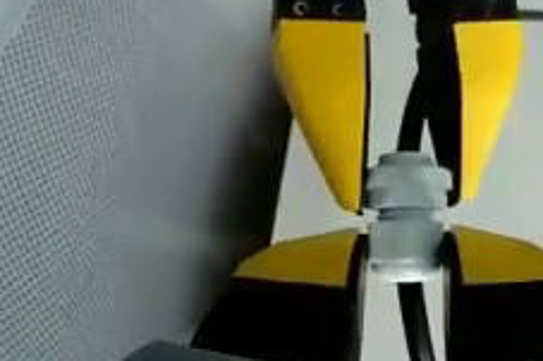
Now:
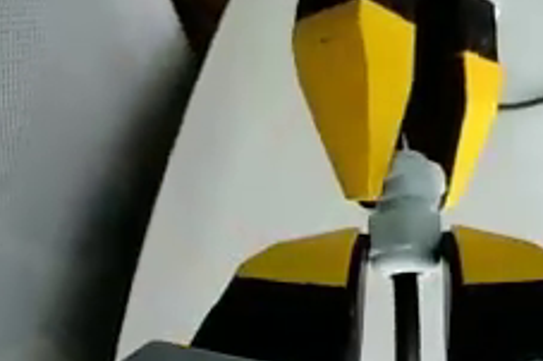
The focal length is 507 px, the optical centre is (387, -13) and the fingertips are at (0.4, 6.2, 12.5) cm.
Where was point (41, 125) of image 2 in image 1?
[157, 124]
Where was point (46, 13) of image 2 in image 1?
[134, 20]
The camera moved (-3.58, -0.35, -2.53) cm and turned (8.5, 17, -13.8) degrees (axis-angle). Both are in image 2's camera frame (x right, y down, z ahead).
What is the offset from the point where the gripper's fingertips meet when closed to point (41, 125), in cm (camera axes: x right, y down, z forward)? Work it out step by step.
Match in image 1: (157, 124)
Lens distortion: too large to triangulate
Depth by eye ≈ 23.7 cm
Right of the camera ≈ -20.1 cm
Down from the camera ≈ 8.1 cm
Offset = (right, down, depth) - fingertips = (-20.1, 8.1, 23.7) - (0.4, 6.2, 12.5) = (-20.5, 1.9, 11.2) cm
Is that point where the fingertips would close? no
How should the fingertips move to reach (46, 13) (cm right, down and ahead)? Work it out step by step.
Match in image 1: (134, 20)
Lens distortion: too large to triangulate
Depth by eye ≈ 24.9 cm
Right of the camera ≈ -20.1 cm
Down from the camera ≈ 1.5 cm
Offset = (right, down, depth) - fingertips = (-20.1, 1.5, 24.9) - (0.4, 6.2, 12.5) = (-20.5, -4.7, 12.4) cm
Is that point where the fingertips would close? no
